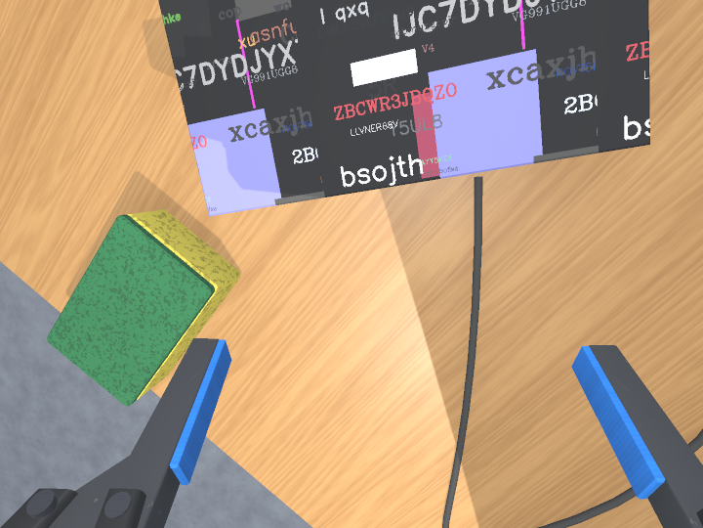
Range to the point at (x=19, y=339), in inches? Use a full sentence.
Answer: In camera coordinates, the point at (x=19, y=339) has a depth of 45.8 inches.
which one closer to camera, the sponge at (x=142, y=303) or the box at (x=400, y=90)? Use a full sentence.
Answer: Depth-wise, of the sponge at (x=142, y=303) and the box at (x=400, y=90), the nearer is the box.
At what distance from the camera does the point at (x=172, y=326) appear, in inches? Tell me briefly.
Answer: The depth at the point at (x=172, y=326) is 8.9 inches.
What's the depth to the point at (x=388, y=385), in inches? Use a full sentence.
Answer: Measured from the camera, the point at (x=388, y=385) is 10.0 inches away.
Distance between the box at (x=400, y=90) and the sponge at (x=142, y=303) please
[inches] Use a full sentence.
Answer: The sponge at (x=142, y=303) lies at a distance from the box at (x=400, y=90) of about 7.2 inches.
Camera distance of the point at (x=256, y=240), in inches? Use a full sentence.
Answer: The point at (x=256, y=240) appears at a camera distance of 9.7 inches.
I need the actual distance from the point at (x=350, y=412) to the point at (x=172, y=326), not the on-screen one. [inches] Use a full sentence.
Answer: In the real scene, the point at (x=350, y=412) and the point at (x=172, y=326) are separated by 5.0 inches, point to point.
